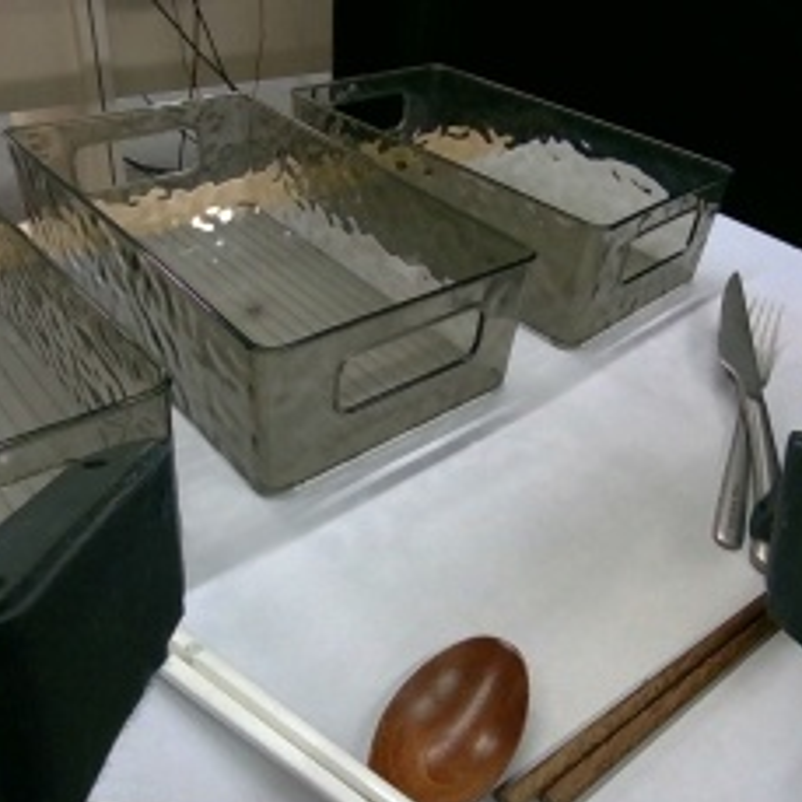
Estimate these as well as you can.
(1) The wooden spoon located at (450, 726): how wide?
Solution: about 3.8 cm
